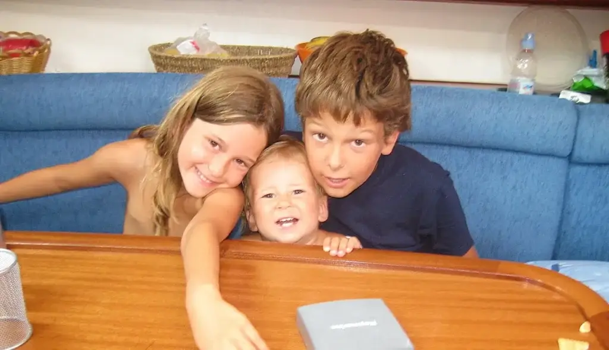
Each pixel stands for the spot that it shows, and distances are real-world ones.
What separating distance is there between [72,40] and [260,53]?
746mm

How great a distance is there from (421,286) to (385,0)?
1490mm

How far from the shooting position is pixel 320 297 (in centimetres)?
81

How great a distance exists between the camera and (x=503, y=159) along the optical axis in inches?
63.7

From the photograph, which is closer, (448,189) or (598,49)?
(448,189)

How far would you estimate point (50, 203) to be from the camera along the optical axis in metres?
1.74

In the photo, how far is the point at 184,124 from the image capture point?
1.26 metres

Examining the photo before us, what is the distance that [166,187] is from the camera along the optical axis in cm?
133

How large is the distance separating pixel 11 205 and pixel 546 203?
1633mm

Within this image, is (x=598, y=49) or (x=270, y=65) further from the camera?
(x=598, y=49)

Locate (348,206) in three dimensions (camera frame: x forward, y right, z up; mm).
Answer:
(1378, 109, -80)

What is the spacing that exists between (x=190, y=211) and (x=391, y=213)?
50cm

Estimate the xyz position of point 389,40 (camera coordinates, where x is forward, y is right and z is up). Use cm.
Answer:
(132, 20, 32)

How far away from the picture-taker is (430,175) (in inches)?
53.1

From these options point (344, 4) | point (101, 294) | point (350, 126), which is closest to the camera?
point (101, 294)

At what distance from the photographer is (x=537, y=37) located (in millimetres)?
2162

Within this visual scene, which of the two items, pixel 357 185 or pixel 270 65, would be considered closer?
pixel 357 185

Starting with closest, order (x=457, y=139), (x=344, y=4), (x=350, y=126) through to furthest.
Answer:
(x=350, y=126)
(x=457, y=139)
(x=344, y=4)

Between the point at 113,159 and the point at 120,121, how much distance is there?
0.90 ft

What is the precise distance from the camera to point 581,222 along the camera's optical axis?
1653mm

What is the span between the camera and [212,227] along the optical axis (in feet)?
3.21

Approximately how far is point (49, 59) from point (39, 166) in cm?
64

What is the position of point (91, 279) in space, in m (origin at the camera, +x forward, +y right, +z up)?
(0.84, -0.33, -0.16)
